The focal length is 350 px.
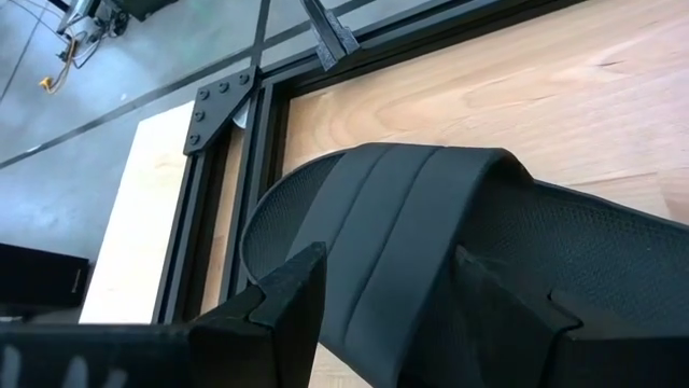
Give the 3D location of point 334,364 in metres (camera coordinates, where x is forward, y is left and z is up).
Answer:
(0.181, 0.007, -0.087)

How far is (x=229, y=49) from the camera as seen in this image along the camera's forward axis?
6.540 ft

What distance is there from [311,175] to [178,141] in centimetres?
19.8

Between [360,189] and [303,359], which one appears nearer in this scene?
[303,359]

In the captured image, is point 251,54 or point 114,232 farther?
point 251,54

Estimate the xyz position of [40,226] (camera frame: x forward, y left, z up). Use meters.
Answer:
(2.303, 2.052, -0.195)

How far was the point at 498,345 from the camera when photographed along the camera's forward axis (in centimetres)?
6.8

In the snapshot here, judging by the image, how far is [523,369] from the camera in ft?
0.199

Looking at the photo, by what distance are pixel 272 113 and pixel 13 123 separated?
4.211m

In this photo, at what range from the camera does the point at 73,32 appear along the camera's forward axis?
9.905 ft

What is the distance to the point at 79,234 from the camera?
2060mm

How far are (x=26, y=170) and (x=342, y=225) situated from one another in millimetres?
3622

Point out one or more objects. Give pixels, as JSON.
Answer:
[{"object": "black slide", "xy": [452, 248]}]

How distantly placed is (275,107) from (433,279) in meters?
0.191

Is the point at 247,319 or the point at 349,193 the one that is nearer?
the point at 247,319

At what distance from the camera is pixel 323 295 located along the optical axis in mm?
100

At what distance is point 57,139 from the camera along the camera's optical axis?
103.86 inches

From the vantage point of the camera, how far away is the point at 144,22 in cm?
264.3
